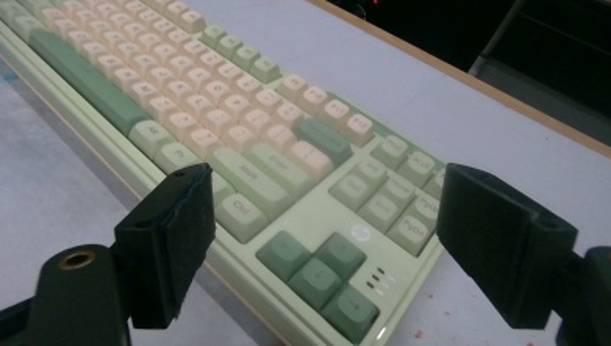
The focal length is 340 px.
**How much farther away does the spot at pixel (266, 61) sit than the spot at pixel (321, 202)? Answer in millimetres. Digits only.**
68

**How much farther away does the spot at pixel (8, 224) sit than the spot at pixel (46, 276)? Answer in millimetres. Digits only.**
98

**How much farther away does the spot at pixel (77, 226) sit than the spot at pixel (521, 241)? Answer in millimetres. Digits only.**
93

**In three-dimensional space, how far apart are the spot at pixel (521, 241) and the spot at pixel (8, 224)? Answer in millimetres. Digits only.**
206

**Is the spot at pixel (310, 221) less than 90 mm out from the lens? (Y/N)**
N

